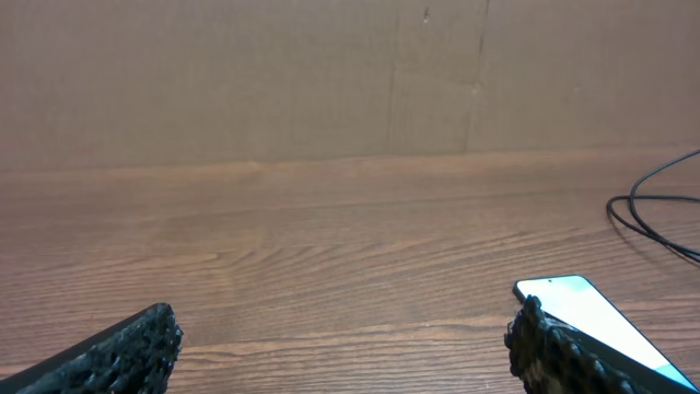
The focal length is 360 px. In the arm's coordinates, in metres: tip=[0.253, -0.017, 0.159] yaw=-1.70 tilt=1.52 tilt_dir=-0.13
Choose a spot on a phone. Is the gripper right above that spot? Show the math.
Phone: pixel (580, 312)
Where the gripper would land: below the image
Gap right in the image ≈ 0.208 m
Gap up in the image ≈ 0.158 m
Image right, in the arm's axes = (cos(yaw), sin(yaw)) = (cos(-1.70), sin(-1.70)) = (-0.129, -0.992)
Image up, in the arm's axes = (-sin(yaw), cos(yaw)) = (0.992, -0.129)
Move = gap right × image right + gap up × image up = 0.208 × (-0.129, -0.992) + 0.158 × (0.992, -0.129) = (0.130, -0.227) m
New position = tip + move = (0.253, -0.017) + (0.130, -0.227) = (0.383, -0.244) m
Distance to move = √(0.130² + (-0.227)²) = 0.262 m
Lined up (within 0.02 m)? 0.262 ≥ 0.02, so no
